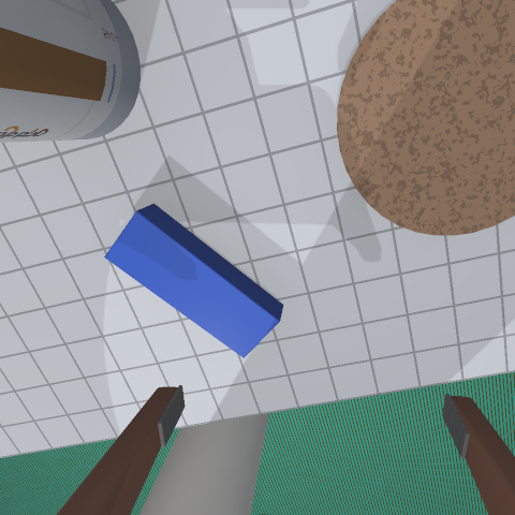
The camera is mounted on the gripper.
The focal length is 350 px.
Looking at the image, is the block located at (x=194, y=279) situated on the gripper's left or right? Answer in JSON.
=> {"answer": "left"}
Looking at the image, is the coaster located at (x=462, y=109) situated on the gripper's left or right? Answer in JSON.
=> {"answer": "right"}
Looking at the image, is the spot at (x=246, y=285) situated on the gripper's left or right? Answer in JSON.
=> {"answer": "left"}
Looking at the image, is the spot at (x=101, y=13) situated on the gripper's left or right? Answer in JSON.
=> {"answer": "left"}
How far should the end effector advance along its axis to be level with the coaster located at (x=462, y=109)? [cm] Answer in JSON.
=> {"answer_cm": 7.0}
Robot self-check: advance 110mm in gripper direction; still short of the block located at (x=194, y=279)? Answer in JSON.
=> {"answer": false}
